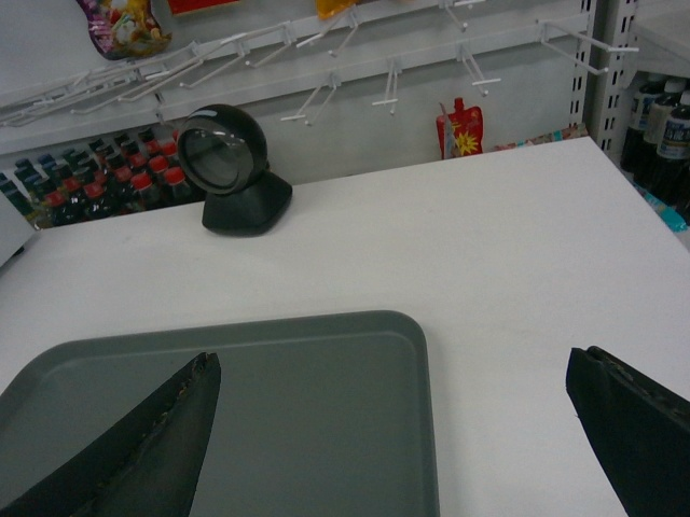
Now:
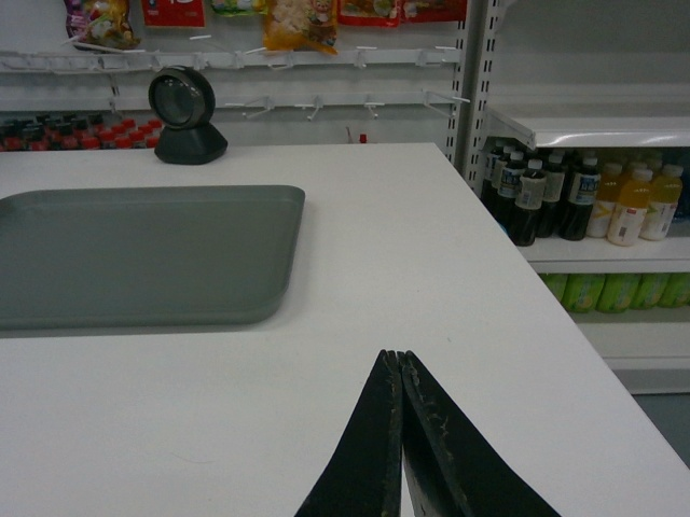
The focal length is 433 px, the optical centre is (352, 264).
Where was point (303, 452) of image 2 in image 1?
out of view
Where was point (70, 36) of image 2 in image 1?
[97, 46]
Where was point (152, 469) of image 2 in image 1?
out of view
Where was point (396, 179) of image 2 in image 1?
[554, 242]
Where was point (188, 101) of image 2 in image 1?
[229, 154]
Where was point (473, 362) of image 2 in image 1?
out of view
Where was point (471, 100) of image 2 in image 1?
[610, 22]
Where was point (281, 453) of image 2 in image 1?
out of view
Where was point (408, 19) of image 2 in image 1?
out of view
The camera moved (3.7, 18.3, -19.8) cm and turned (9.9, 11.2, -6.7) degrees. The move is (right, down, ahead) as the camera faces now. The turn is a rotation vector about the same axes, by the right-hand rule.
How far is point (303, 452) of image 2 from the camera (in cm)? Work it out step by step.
Match in image 1: out of view, so can't triangulate
Depth by eye ~ 22.2 cm
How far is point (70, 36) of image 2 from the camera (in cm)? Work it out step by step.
Match in image 1: (97, 46)
Lens distortion: small
Corrected for the turn = (97, 46) rotated by (-9.9, -11.2, 6.7) degrees = (21, 77)
Shift in x = 21 - 70 = -49 px
Pixels from centre = 21 - 352 = -331 px
Depth = (focal length * move right - pixels from centre * move ahead) / shift = (433 * 3.7 - (-331) * (-19.8)) / (-49) = (1602.1 - 6553.8) / (-49) = -4951.7 / (-49) = 101.1 cm
